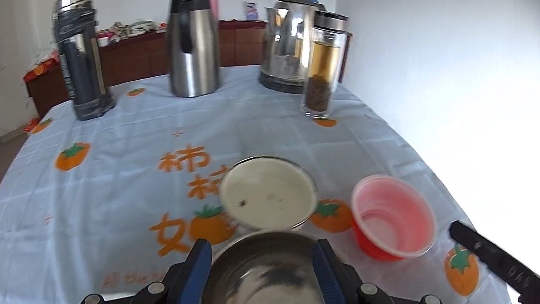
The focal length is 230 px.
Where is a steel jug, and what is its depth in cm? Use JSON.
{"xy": [193, 44], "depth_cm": 37.8}
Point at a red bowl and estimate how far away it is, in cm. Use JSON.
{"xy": [394, 222], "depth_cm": 26.7}
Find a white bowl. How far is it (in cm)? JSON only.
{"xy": [267, 192], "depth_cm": 29.9}
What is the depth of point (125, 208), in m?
0.269
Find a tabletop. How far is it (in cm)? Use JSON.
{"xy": [109, 189], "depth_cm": 28.9}
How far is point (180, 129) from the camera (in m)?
0.395
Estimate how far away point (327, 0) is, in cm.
190.5
